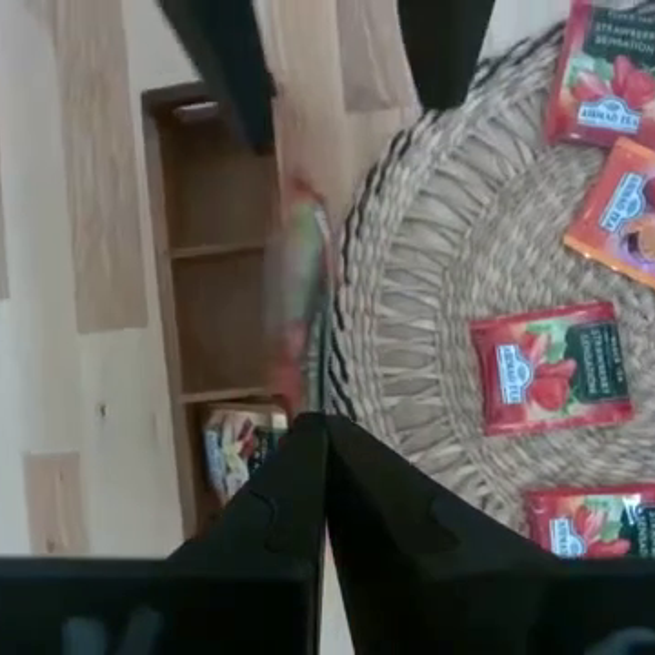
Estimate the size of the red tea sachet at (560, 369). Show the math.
Actual span ~ 7.4 cm
Edge pixels: (482, 382), (620, 360)
Span in pixels = sqrt((620 - 482)**2 + (382 - 360)**2) = 140 px
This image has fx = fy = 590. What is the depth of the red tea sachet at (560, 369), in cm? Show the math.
Depth = focal length * actual span / span in pixels = 590 * 7.4 / 140 = 31.2 cm
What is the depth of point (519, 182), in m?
0.333
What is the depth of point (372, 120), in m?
0.345
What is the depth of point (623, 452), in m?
0.322
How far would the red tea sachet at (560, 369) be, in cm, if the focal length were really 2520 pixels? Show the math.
Depth = focal length * actual span / span in pixels = 2520 * 7.4 / 140 = 133.2 cm
